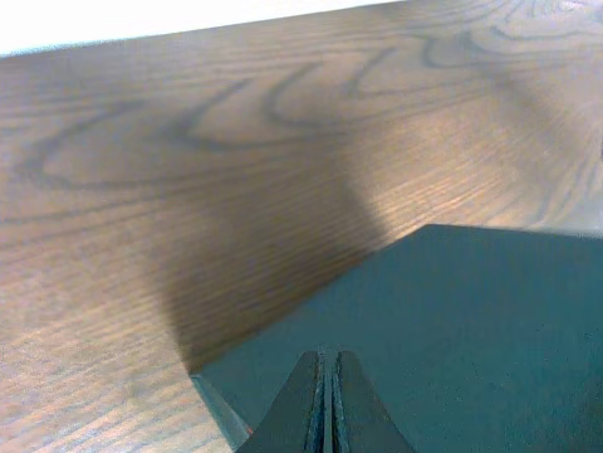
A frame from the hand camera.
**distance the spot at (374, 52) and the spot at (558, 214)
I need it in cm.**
31.6

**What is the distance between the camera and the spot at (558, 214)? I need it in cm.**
51.4

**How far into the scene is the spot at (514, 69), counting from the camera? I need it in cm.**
57.6

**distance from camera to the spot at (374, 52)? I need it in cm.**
48.2

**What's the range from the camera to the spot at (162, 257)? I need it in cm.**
32.6

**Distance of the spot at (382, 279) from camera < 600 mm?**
yes

